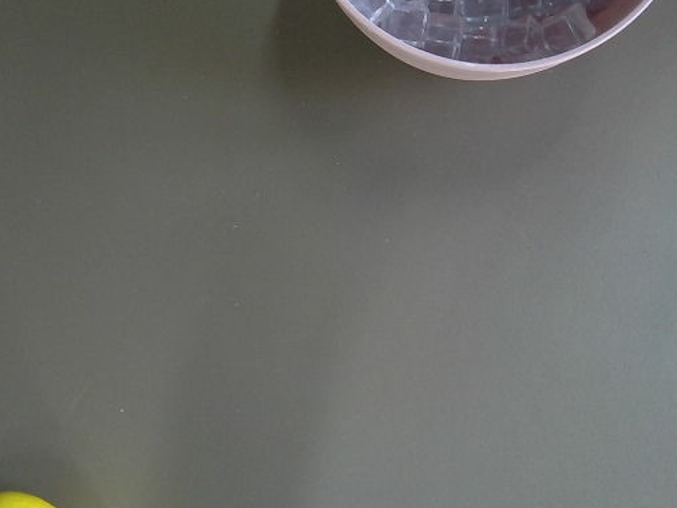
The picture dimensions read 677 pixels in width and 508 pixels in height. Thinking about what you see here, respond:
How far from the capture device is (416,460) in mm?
376

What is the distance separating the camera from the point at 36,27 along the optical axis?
1.331 ft

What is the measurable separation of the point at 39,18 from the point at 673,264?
430mm

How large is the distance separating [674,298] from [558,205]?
0.298 feet

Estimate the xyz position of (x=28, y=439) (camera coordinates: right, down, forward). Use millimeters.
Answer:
(-190, 114, 394)

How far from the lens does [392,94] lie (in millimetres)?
387

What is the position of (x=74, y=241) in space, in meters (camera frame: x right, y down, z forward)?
(-0.165, -0.008, 0.397)

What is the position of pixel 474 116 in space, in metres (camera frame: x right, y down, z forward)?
(0.085, -0.086, 0.383)

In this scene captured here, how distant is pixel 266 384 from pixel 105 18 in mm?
255

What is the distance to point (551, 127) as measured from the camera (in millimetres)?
379

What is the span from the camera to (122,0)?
403mm

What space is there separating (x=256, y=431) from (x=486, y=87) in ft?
0.843

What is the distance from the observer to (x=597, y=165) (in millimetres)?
376

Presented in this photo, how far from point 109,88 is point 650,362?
379mm

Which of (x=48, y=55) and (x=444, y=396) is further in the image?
(x=48, y=55)

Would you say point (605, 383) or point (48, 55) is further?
point (48, 55)

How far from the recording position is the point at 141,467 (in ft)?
1.274

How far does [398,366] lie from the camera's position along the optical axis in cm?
37.9

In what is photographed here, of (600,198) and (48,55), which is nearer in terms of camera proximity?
(600,198)

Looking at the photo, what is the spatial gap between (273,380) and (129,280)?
0.360ft

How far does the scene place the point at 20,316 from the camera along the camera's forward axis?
1.305 feet
